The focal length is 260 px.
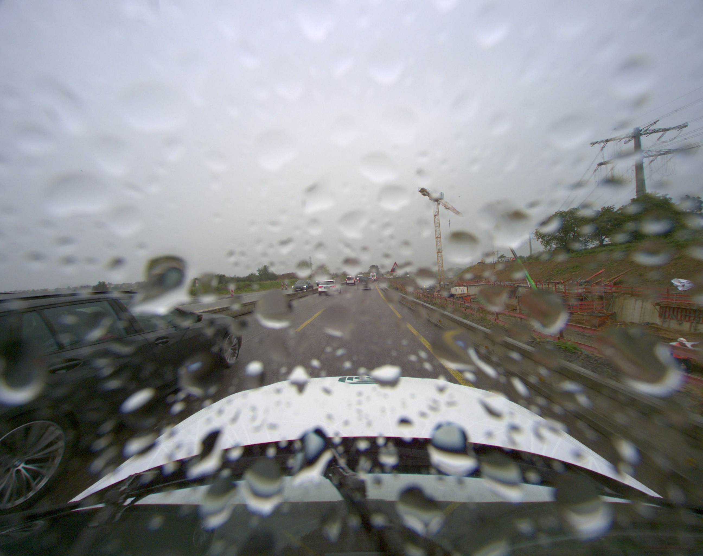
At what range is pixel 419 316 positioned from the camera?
426 inches

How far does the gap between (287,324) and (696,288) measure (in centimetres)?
4051

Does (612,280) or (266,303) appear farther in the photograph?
(612,280)

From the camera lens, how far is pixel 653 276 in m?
32.7

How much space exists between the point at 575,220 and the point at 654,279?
168 ft

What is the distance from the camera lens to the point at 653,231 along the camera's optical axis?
58237mm

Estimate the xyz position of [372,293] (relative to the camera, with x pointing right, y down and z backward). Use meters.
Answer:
(1.61, 1.65, -26.64)

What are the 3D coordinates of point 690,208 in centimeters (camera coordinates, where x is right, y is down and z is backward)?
(7929, -1595, -6233)

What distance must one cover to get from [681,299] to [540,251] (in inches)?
2065

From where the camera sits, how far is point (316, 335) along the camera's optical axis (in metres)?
7.07

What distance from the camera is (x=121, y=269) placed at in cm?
1428

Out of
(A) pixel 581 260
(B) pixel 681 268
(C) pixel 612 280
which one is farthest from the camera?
(A) pixel 581 260

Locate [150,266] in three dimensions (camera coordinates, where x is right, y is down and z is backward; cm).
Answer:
(-1181, -54, -1508)

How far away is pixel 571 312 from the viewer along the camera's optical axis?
109 ft

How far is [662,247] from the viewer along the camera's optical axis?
122 ft

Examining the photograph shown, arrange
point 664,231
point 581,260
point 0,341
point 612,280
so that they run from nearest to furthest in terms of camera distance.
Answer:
point 0,341 < point 612,280 < point 581,260 < point 664,231

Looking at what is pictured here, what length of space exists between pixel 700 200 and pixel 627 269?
5109 centimetres

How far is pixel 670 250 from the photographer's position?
35.5 meters

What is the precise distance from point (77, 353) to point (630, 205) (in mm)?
99285

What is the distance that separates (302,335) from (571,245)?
9474 cm

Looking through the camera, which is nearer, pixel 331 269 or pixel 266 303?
pixel 266 303

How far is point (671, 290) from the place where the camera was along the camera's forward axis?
28419mm

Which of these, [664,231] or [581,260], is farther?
[664,231]
